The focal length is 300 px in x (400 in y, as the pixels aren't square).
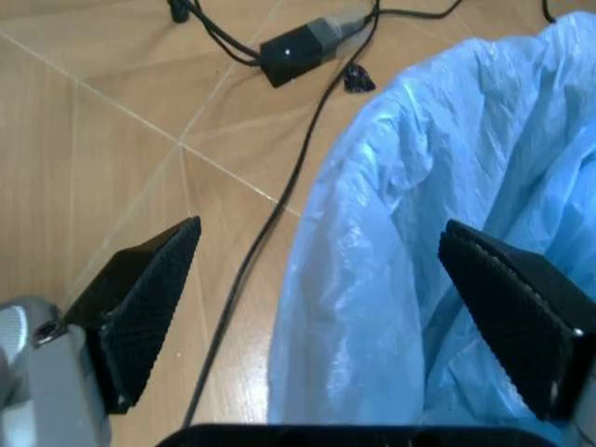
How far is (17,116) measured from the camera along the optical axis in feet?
1.417

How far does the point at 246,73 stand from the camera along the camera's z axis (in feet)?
1.617

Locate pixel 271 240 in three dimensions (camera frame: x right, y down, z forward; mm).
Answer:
(-32, 13, 380)

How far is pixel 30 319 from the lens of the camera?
0.277m

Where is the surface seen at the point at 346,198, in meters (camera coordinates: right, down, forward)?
(0.018, -0.008, 0.109)

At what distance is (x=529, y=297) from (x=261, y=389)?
0.910ft

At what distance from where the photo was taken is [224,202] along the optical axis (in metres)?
0.396

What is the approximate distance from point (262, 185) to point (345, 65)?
23.2 centimetres

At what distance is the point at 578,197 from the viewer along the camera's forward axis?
0.511ft

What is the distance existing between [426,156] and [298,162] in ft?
0.951

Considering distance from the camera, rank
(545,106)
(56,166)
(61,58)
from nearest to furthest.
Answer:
(545,106), (56,166), (61,58)

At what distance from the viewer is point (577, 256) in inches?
6.45

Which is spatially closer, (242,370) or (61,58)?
(242,370)

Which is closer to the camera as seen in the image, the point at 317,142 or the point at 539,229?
the point at 539,229

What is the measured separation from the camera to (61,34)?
503 millimetres

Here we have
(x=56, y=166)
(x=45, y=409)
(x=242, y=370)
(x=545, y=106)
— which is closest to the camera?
(x=45, y=409)

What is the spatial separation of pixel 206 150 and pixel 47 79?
10.89 inches

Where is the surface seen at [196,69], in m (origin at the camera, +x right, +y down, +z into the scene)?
(-0.164, -0.192, 0.489)

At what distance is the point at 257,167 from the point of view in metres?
0.421

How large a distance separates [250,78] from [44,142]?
0.302m

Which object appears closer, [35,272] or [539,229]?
[539,229]

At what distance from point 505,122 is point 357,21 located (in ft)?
1.497

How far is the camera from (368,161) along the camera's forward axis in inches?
4.71
